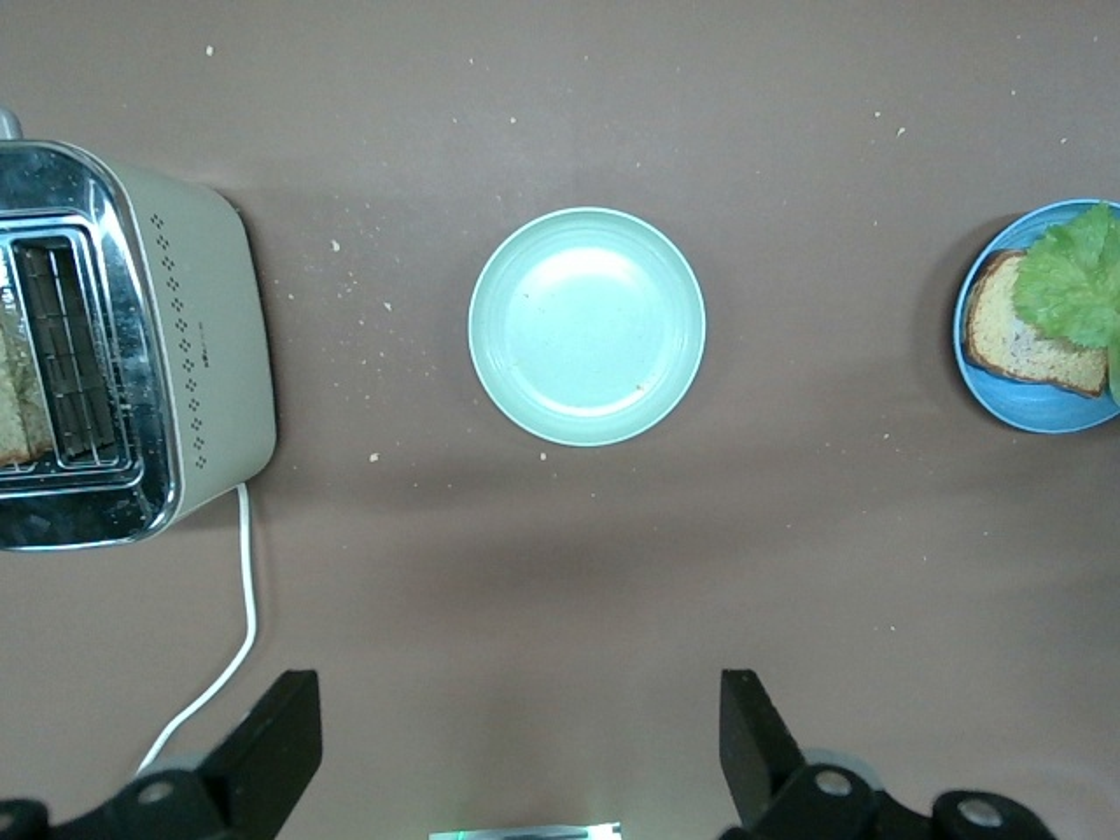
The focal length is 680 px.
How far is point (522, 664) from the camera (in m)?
0.65
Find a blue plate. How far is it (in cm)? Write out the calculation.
Pixel: (585, 328)
Opposite edges: (587, 209), (587, 445)
Span in the image = 445 − 209 = 236 px
Real span ≈ 19.9 cm
Depth = focal length × real span / span in the image = 680 × 19.9 / 236 = 57.3 cm
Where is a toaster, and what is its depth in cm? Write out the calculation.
Pixel: (137, 412)
Opposite edges: (138, 168), (138, 539)
Span in the image = 539 − 168 = 371 px
Real span ≈ 23.6 cm
Depth = focal length × real span / span in the image = 680 × 23.6 / 371 = 43.3 cm
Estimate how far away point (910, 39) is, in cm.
55.2
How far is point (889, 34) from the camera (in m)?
0.55
